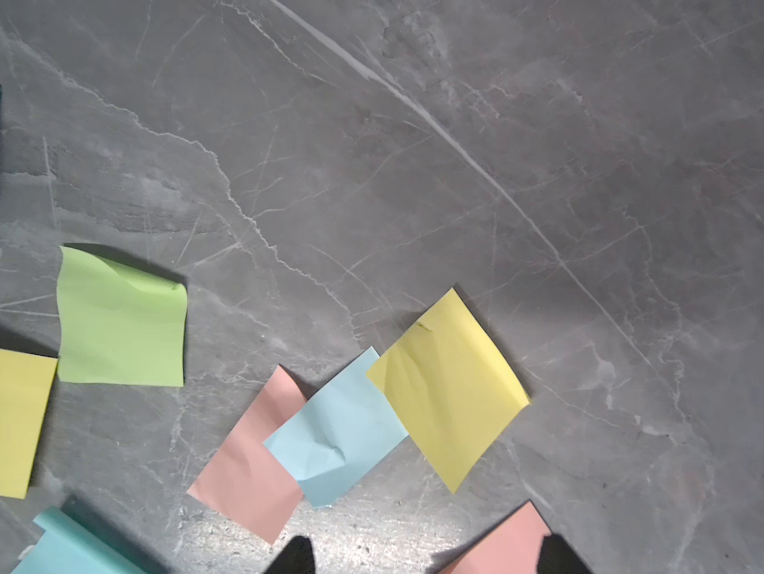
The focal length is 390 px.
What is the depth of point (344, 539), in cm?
22.7
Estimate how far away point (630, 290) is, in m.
0.223
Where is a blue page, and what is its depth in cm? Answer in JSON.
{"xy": [346, 430], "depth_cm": 22.1}
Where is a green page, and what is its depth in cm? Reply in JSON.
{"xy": [120, 308], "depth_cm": 22.7}
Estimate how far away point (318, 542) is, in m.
0.227
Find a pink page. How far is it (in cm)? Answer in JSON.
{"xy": [243, 483], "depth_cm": 20.7}
